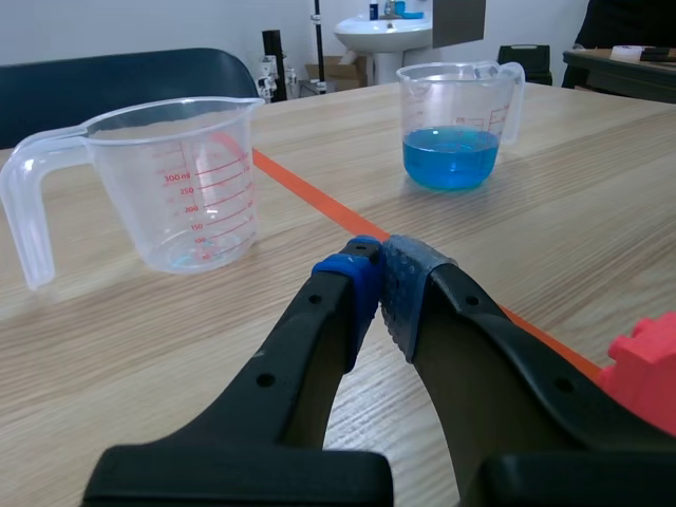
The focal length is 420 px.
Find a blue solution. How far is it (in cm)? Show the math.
Pixel: (445, 157)
Endpoints: (404, 157), (495, 157)
Size in pixels = 495 - 404 = 91 px
Physical size ≈ 7.4 cm
Depth = focal length × physical size / size in pixels = 420 × 7.4 / 91 = 34.2 cm
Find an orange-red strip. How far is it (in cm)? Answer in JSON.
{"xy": [351, 221], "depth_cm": 30.3}
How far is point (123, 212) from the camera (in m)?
0.221
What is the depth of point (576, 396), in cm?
7.1
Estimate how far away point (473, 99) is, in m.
0.296
